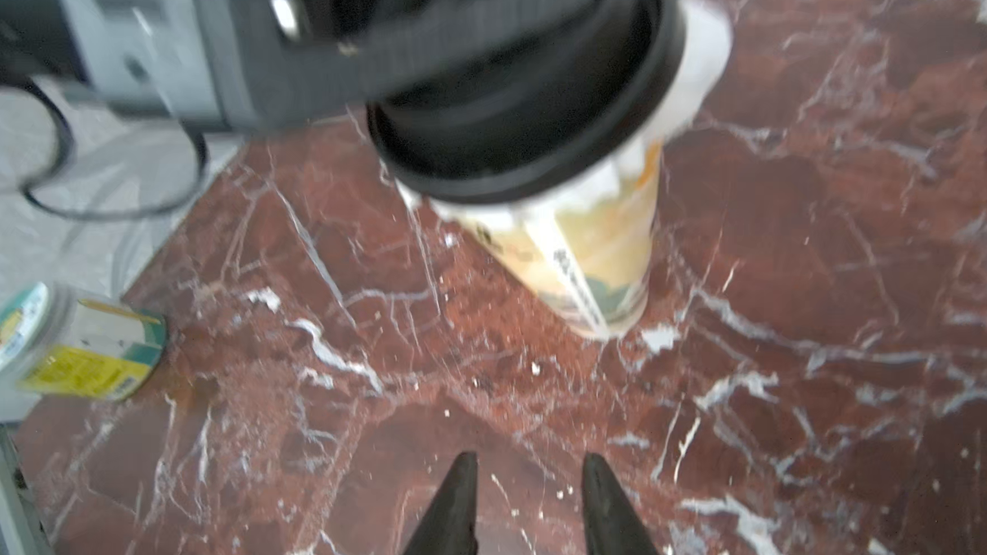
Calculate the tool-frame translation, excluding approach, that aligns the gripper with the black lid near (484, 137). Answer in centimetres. Shift 1.1 centimetres left and 7.0 centimetres up.
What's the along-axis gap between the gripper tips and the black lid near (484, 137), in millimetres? It's 28 millimetres.
